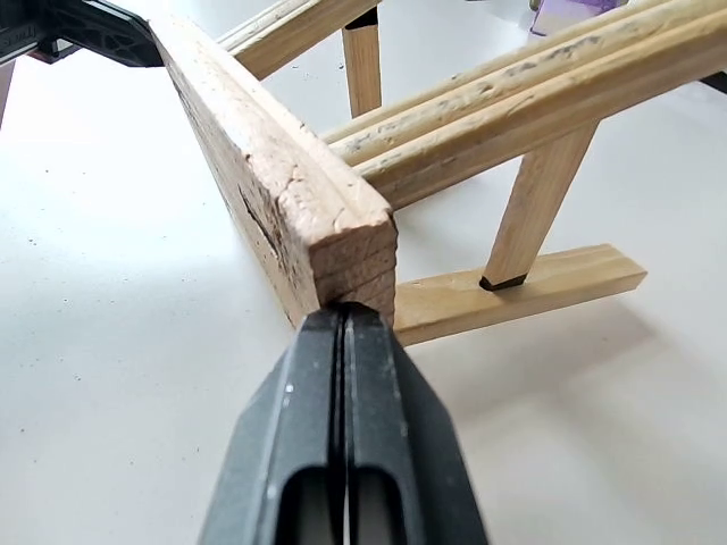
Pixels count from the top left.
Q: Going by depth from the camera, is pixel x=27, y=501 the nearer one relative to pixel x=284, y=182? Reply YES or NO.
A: NO.
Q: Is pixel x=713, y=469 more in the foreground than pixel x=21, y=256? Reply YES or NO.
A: YES.
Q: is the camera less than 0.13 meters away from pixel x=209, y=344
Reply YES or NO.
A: NO.
